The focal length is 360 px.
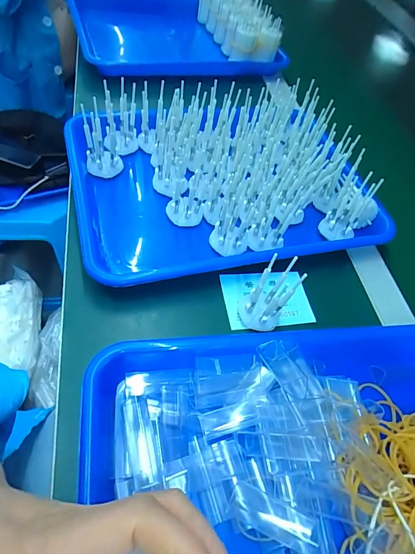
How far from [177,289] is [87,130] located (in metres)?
0.19

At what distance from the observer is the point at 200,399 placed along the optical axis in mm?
271

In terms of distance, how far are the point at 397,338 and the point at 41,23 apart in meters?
1.09

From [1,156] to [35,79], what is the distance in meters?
0.26

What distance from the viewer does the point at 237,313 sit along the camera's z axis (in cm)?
33.8

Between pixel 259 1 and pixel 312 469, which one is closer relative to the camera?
pixel 312 469

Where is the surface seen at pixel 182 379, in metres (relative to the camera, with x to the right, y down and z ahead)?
(-0.019, 0.078, 0.275)

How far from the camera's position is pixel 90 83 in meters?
0.55

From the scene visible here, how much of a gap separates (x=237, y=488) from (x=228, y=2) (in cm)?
71.8

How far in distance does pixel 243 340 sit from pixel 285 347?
0.04 meters

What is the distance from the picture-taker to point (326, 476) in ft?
0.83

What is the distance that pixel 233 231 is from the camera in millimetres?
381

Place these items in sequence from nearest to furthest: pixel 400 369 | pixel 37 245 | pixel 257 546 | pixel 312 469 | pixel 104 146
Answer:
pixel 257 546, pixel 312 469, pixel 400 369, pixel 104 146, pixel 37 245

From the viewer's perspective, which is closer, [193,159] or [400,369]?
[400,369]

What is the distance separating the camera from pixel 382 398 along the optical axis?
30.8cm

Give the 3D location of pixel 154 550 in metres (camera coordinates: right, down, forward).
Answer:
(-0.020, 0.104, 0.139)

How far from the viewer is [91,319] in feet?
1.06

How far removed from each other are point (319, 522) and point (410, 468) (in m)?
0.08

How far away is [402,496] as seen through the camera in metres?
0.24

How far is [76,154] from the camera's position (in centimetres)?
41.3

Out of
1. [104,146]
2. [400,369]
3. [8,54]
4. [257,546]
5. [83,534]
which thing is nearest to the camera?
[83,534]

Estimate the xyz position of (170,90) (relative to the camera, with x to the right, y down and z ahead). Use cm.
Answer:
(-5.9, -29.3, 57.2)

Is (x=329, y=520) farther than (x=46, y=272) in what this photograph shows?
No
